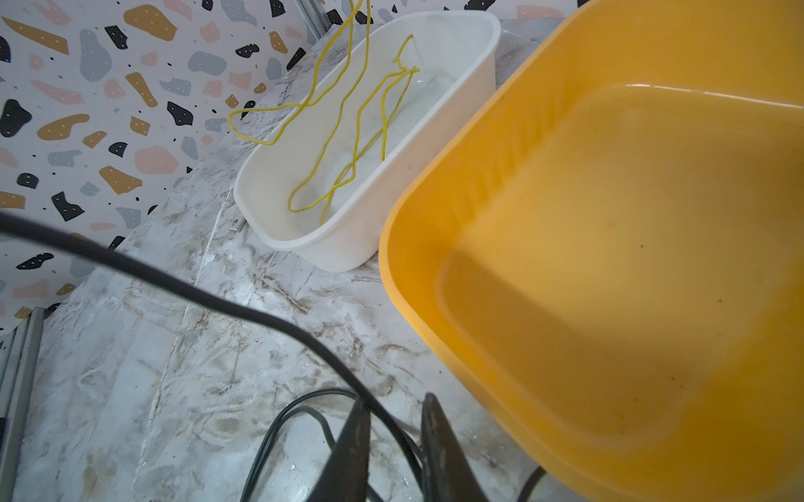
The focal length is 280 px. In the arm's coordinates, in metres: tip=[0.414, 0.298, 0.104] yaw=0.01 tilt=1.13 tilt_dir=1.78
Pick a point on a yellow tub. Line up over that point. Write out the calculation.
Yellow tub: pixel (593, 243)
Spot straight below the gripper: (450, 430)
Gap right in the picture ≈ 0.100 m
Gap up in the picture ≈ 0.086 m
Picture right, in the arm's axes = (cos(yaw), sin(yaw)) = (cos(0.01), sin(0.01)) = (1.000, 0.010)
Picture up, in the arm's axes = (-sin(yaw), cos(yaw)) = (-0.010, 1.000)
Move = gap right × picture right + gap up × picture up = 0.100 × (1.000, 0.010) + 0.086 × (-0.010, 1.000) = (0.099, 0.087) m
New position = tip + move = (0.414, 0.298) + (0.099, 0.087) = (0.513, 0.385) m
Length of the move = √(0.099² + 0.087²) = 0.132 m
Lined up before the move (within 0.02 m)? 0.132 ≥ 0.02, so no
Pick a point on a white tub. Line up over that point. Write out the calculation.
White tub: pixel (450, 47)
Spot straight below the gripper: (450, 430)
Gap right in the picture ≈ 0.049 m
Gap up in the picture ≈ 0.288 m
Picture right, in the arm's axes = (cos(yaw), sin(yaw)) = (cos(0.01), sin(0.01)) = (1.000, 0.010)
Picture up, in the arm's axes = (-sin(yaw), cos(yaw)) = (-0.010, 1.000)
Move = gap right × picture right + gap up × picture up = 0.049 × (1.000, 0.010) + 0.288 × (-0.010, 1.000) = (0.046, 0.288) m
New position = tip + move = (0.414, 0.298) + (0.046, 0.288) = (0.460, 0.586) m
Length of the move = √(0.046² + 0.288²) = 0.292 m
Lined up before the move (within 0.02 m)? 0.292 ≥ 0.02, so no
